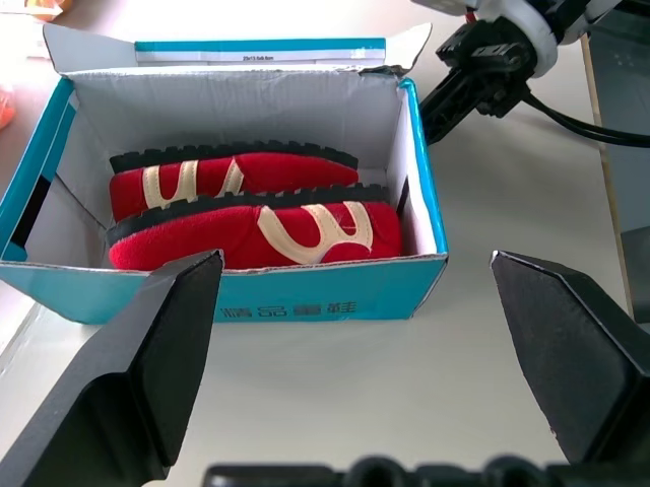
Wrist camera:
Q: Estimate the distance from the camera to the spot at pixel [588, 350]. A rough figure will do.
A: 7 centimeters
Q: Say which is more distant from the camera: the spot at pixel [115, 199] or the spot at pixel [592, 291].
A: The spot at pixel [115, 199]
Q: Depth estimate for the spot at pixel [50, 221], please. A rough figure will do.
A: 22 centimeters
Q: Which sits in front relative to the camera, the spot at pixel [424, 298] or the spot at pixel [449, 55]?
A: The spot at pixel [424, 298]
